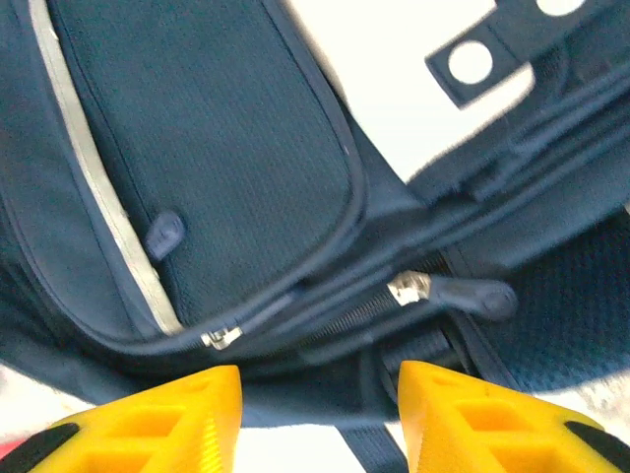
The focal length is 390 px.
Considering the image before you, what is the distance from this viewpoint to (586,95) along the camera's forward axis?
0.386ft

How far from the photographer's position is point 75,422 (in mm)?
66

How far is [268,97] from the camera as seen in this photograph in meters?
0.15

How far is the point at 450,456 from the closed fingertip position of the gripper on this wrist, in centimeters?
3.8

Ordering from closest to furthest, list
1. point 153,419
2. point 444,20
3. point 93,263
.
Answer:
point 153,419, point 444,20, point 93,263

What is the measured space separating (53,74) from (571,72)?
0.22 m

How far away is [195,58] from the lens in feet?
0.54

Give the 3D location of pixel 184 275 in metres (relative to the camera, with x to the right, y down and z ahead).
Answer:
(-0.055, 0.016, 0.160)

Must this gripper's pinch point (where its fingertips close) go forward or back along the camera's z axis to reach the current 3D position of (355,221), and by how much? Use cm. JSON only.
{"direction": "forward", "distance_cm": 4.1}

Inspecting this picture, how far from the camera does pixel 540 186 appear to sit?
0.13 meters

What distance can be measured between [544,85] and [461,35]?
32 millimetres

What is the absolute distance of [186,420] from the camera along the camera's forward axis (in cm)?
6.6

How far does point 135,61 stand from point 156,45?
0.51 inches

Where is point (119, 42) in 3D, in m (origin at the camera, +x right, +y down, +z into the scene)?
(-0.094, -0.092, 0.182)

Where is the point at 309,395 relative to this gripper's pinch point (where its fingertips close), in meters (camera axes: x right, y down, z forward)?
(-0.004, 0.029, 0.062)

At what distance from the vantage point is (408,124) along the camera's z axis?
13.7cm

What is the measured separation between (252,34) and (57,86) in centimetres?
10.8

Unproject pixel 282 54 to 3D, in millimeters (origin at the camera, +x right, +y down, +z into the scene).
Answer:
(-13, -70, 147)

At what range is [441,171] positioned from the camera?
13.3 cm

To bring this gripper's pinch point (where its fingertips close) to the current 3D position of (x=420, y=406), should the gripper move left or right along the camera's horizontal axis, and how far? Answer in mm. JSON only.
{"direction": "right", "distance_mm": 20}

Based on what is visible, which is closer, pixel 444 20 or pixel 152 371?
pixel 444 20

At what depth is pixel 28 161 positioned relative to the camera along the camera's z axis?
192 millimetres

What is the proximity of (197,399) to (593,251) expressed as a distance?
12.9cm

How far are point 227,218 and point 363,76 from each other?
75 millimetres

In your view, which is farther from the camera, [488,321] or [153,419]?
[488,321]

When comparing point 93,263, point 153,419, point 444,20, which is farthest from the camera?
point 93,263

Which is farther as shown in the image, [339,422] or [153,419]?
[339,422]
